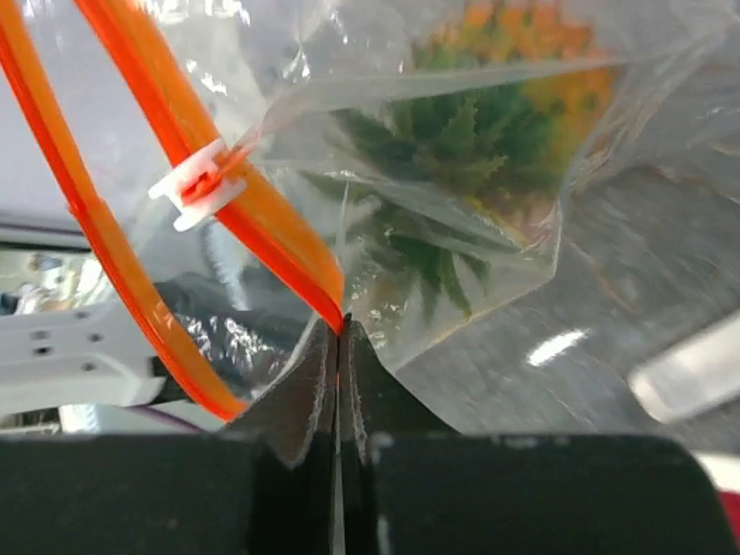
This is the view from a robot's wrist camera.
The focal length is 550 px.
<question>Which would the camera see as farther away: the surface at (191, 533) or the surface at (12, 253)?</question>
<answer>The surface at (12, 253) is the farther one.</answer>
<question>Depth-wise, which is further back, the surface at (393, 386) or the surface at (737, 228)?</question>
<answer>The surface at (737, 228) lies farther out.</answer>
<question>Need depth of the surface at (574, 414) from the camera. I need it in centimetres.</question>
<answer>It's roughly 32.9 cm from the lens.</answer>
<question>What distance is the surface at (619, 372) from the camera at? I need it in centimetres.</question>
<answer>That's 31.3 cm.</answer>
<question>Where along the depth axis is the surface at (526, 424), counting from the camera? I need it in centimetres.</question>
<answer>I'd estimate 34.7 cm.</answer>
